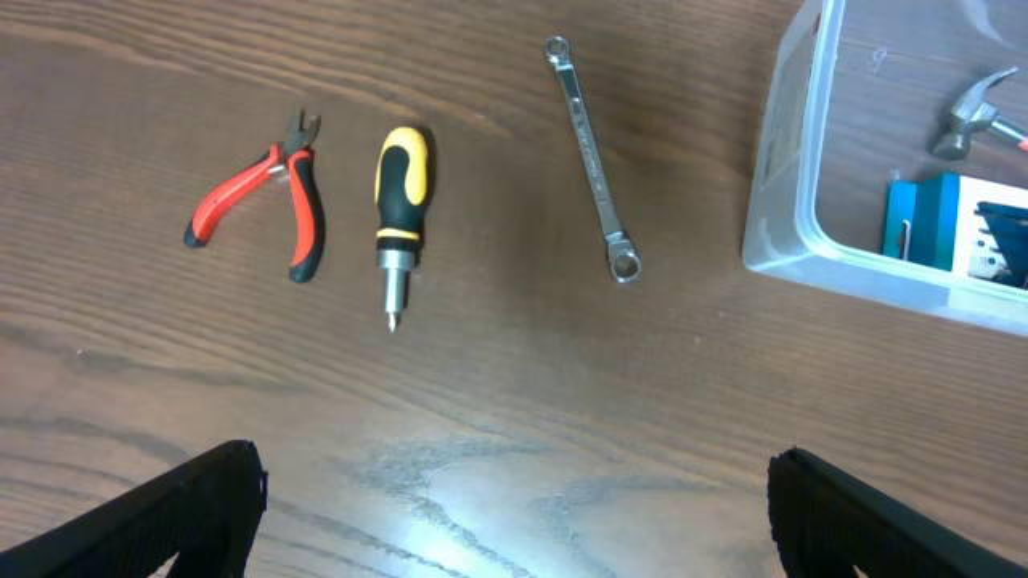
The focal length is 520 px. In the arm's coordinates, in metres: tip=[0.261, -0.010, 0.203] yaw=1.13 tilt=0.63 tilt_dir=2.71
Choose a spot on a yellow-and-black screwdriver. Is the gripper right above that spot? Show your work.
Yellow-and-black screwdriver: pixel (402, 182)
Where the gripper would land: (517, 409)
Error right in the picture ≈ -0.066 m
Error up in the picture ≈ 0.129 m
Picture right, in the arm's axes = (cos(yaw), sin(yaw)) = (cos(1.13), sin(1.13)) = (0.427, 0.904)
Picture up, in the arm's axes = (-sin(yaw), cos(yaw)) = (-0.904, 0.427)
Move = error right × picture right + error up × picture up = -0.066 × (0.427, 0.904) + 0.129 × (-0.904, 0.427) = (-0.145, -0.005) m
New position = tip + move = (0.261, -0.010) + (-0.145, -0.005) = (0.116, -0.015) m
Distance to move = √((-0.145)² + (-0.005)²) = 0.145 m
Lined up (within 0.02 m)? 0.145 ≥ 0.02, so no
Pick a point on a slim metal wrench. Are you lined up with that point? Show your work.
Slim metal wrench: pixel (622, 259)
Where the gripper would land: (517, 409)
Error right in the picture ≈ 0.063 m
Error up in the picture ≈ 0.089 m
Picture right, in the arm's axes = (cos(yaw), sin(yaw)) = (cos(1.13), sin(1.13)) = (0.427, 0.904)
Picture up, in the arm's axes = (-sin(yaw), cos(yaw)) = (-0.904, 0.427)
Move = error right × picture right + error up × picture up = 0.063 × (0.427, 0.904) + 0.089 × (-0.904, 0.427) = (-0.054, 0.095) m
New position = tip + move = (0.261, -0.010) + (-0.054, 0.095) = (0.207, 0.085) m
Distance to move = √((-0.054)² + 0.095²) = 0.109 m
Lined up (within 0.02 m)? 0.109 ≥ 0.02, so no
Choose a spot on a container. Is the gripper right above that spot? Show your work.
Container: pixel (884, 58)
Where the gripper would land: (517, 409)
Error right in the picture ≈ 0.235 m
Error up in the picture ≈ 0.222 m
Picture right, in the arm's axes = (cos(yaw), sin(yaw)) = (cos(1.13), sin(1.13)) = (0.427, 0.904)
Picture up, in the arm's axes = (-sin(yaw), cos(yaw)) = (-0.904, 0.427)
Move = error right × picture right + error up × picture up = 0.235 × (0.427, 0.904) + 0.222 × (-0.904, 0.427) = (-0.100, 0.307) m
New position = tip + move = (0.261, -0.010) + (-0.100, 0.307) = (0.161, 0.297) m
Distance to move = √((-0.100)² + 0.307²) = 0.323 m
Lined up (within 0.02 m)? 0.323 ≥ 0.02, so no
